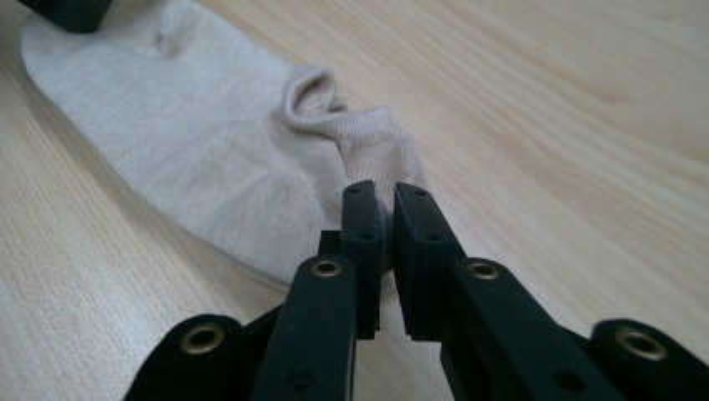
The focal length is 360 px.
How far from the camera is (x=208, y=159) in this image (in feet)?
0.399

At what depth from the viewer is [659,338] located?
0.187 feet

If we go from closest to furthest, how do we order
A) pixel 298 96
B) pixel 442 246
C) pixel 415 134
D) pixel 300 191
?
pixel 442 246 → pixel 300 191 → pixel 298 96 → pixel 415 134

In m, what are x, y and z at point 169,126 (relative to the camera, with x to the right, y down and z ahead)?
(-0.066, -0.027, 0.130)

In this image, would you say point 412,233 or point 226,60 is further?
point 226,60

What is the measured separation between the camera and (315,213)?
0.110 metres

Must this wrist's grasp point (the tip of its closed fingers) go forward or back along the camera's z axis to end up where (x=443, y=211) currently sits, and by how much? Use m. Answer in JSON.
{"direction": "forward", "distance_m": 0.029}

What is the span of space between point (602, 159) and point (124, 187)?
0.649ft

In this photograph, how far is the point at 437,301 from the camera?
7.6 centimetres

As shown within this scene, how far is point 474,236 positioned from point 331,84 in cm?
8.2

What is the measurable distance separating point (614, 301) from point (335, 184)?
0.108m

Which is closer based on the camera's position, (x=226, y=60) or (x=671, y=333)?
(x=671, y=333)

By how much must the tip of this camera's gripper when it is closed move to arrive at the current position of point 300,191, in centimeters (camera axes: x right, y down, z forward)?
(-2.6, -1.1, 0.3)

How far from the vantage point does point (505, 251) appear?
5.30 inches

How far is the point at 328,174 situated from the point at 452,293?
0.061m

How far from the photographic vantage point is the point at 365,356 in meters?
0.113

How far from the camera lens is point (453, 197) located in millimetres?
145

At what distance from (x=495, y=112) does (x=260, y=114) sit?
0.355 feet

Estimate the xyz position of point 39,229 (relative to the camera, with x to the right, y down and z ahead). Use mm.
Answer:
(-108, 10, 124)

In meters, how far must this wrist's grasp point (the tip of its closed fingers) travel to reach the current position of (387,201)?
0.010

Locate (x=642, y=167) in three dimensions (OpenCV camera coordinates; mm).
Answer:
(130, -15, 161)

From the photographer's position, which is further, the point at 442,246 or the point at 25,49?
the point at 25,49

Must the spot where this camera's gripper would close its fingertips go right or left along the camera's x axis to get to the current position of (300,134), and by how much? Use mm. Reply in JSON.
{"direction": "left", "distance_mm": 28}

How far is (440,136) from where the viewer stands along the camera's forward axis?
161 millimetres

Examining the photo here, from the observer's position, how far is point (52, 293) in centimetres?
11.4

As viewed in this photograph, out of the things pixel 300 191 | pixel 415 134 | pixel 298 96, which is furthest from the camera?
pixel 415 134

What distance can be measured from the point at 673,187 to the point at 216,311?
0.630 feet
